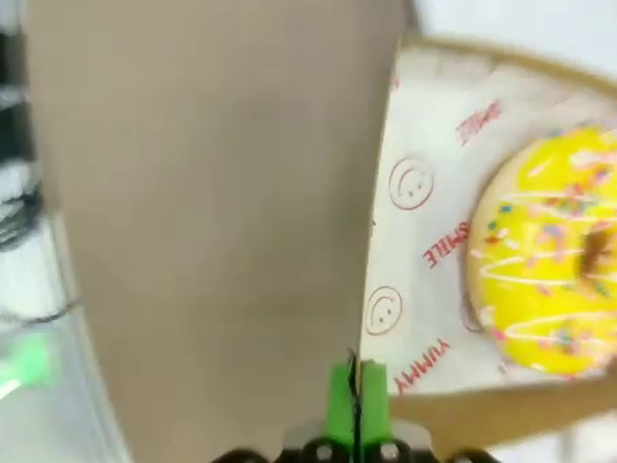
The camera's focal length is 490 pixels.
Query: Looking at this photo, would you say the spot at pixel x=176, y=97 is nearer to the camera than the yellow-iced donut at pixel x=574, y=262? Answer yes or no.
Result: no
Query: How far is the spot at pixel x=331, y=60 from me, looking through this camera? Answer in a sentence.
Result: That's 28.1 centimetres.
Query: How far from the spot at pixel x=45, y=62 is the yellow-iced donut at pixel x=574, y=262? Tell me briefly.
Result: Around 32.3 centimetres, point to point.
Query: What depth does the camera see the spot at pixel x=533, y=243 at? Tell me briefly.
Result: Roughly 16.7 centimetres.
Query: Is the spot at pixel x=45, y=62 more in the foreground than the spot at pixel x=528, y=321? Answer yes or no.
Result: no
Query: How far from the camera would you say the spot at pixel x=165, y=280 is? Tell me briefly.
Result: Maybe 30.0 centimetres.
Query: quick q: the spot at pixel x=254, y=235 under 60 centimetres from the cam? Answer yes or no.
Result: yes
